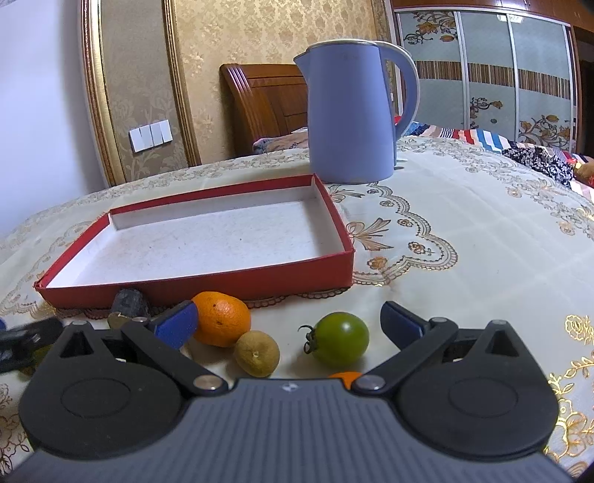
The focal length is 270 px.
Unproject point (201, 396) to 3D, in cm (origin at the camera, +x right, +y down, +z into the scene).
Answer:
(-2.0, 3.6, 5.2)

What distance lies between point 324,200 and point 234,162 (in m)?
0.389

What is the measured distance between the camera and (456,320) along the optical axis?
0.160 meters

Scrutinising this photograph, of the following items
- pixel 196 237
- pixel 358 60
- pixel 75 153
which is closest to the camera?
pixel 196 237

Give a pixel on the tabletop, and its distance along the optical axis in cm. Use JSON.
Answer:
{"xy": [464, 208], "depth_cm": 30.3}

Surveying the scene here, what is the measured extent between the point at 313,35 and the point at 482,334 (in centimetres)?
200.7

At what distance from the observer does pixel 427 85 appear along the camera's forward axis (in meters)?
2.768

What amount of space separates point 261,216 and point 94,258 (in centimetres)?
23.2

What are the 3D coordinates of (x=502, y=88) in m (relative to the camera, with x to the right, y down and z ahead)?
(2.452, -1.684, 2.118)

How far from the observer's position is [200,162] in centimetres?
112.8

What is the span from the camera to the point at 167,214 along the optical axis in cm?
36.5

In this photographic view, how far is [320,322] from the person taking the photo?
5.95 inches

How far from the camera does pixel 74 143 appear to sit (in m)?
0.760

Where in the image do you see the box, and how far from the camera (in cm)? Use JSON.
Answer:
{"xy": [230, 282], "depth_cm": 19.8}

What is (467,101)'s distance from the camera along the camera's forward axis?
8.221 ft

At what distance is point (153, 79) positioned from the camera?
0.861 meters

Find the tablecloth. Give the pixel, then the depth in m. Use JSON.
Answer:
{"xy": [464, 230], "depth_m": 0.258}

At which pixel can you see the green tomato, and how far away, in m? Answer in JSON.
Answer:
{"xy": [339, 338], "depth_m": 0.140}

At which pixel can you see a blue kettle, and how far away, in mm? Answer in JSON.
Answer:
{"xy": [352, 115], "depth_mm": 380}

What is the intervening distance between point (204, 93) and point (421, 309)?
1242mm

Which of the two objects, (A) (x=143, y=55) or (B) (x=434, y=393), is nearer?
(B) (x=434, y=393)

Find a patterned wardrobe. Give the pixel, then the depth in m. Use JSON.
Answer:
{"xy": [482, 74], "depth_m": 2.205}
